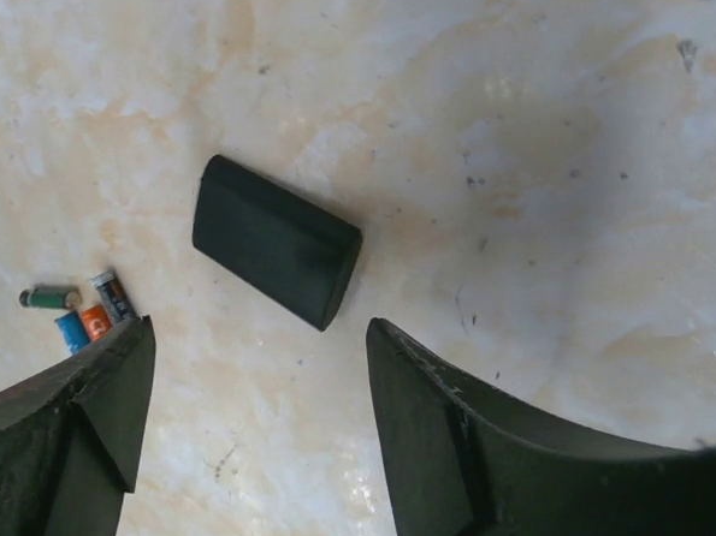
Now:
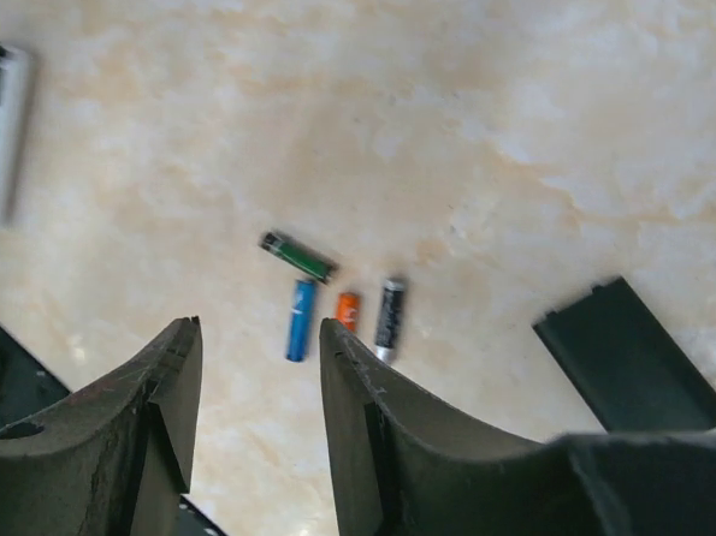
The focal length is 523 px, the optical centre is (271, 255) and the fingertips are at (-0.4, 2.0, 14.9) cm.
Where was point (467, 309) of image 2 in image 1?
[159, 265]
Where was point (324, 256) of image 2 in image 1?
[65, 285]
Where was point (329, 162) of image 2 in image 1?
[21, 205]
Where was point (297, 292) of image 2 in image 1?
[62, 329]
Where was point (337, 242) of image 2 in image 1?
[65, 266]
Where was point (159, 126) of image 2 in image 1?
out of view
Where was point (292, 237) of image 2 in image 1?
[42, 284]
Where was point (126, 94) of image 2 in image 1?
out of view
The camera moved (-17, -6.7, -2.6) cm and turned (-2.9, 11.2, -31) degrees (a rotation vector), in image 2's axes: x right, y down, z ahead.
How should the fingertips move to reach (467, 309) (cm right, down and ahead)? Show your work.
Match in image 1: (159, 265)
Lens distortion: small
With the camera's turn undone = (159, 265) rotated by (2.9, -11.2, 31) degrees = (70, 148)
Parallax in x = 70 - 467 = -397 px
Pixels from centre = 70 - 271 = -201 px
Depth = (focal length * move right - pixels from centre * move ahead) / parallax = (523 * (-17) - (-201) * (-2.6)) / (-397) = (-8891 - 522.6) / (-397) = -9413.6 / (-397) = 23.7 cm
Right of the camera = (x - centre x) * depth / focal length = (467 - 271) * 23.7 / 523 = 8.9 cm
Down from the camera = (y - centre y) * depth / focal length = (309 - 255) * 23.7 / 523 = 2.4 cm
From the fingertips = (right, down, depth) - fingertips = (8.9, 2.4, 23.7) - (-0.4, 2.0, 14.9) = (9.3, 0.4, 8.8) cm
Between the fingers? no
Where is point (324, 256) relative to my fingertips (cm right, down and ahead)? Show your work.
Match in image 1: (65, 285)
Lens distortion: small
With the camera's turn undone = (65, 285) rotated by (2.9, -11.2, 31) degrees = (-37, 110)
Parallax in x = -37 - 324 = -361 px
Pixels from centre = -37 - 271 = -308 px
Depth = (focal length * move right - pixels from centre * move ahead) / parallax = (523 * (-17) - (-308) * (-2.6)) / (-361) = (-8891 - 800.8) / (-361) = -9691.8 / (-361) = 26.8 cm
Right of the camera = (x - centre x) * depth / focal length = (324 - 271) * 26.8 / 523 = 2.7 cm
Down from the camera = (y - centre y) * depth / focal length = (256 - 255) * 26.8 / 523 = 0.1 cm
From the fingertips = (right, down, depth) - fingertips = (2.7, 0.1, 26.8) - (-0.4, 2.0, 14.9) = (3.1, -1.9, 11.9) cm
Between the fingers? no
